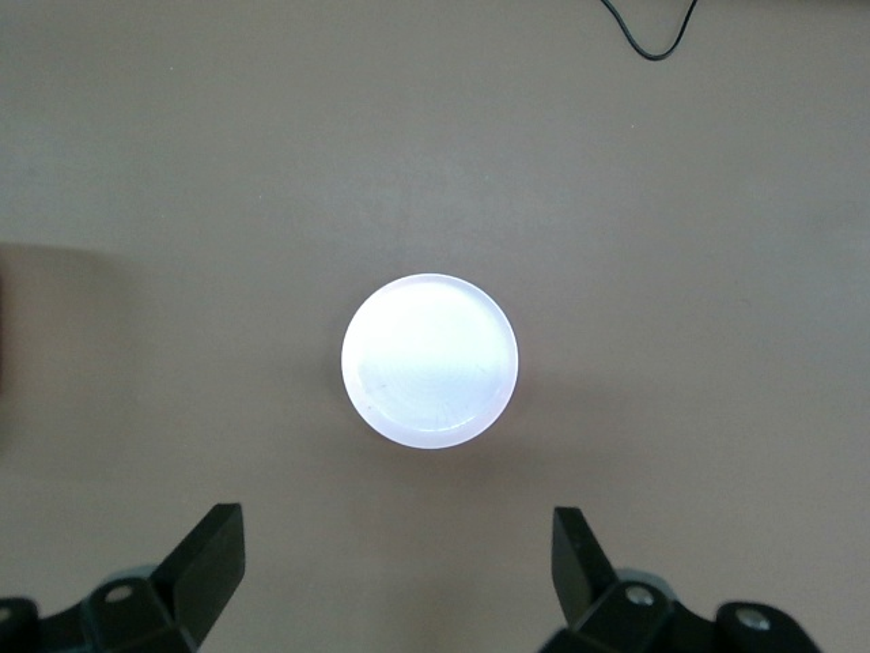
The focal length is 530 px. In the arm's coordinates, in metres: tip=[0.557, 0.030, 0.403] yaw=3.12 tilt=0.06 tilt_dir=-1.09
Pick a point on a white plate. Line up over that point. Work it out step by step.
White plate: pixel (430, 361)
Going straight down, the gripper lands at: (436, 360)
Gap right in the picture ≈ -0.006 m
Gap up in the picture ≈ 0.000 m
Picture right, in the arm's axes = (cos(yaw), sin(yaw)) = (cos(3.12), sin(3.12)) = (-1.000, 0.022)
Picture up, in the arm's axes = (-sin(yaw), cos(yaw)) = (-0.022, -1.000)
Move = gap right × picture right + gap up × picture up = -0.006 × (-1.000, 0.022) + 0.000 × (-0.022, -1.000) = (0.006, 0.000) m
New position = tip + move = (0.557, 0.030) + (0.006, 0.000) = (0.563, 0.030) m
Length of the move = √(0.006² + 0.000²) = 0.006 m
Lined up to begin with (within 0.02 m)? 0.006 < 0.02, so yes
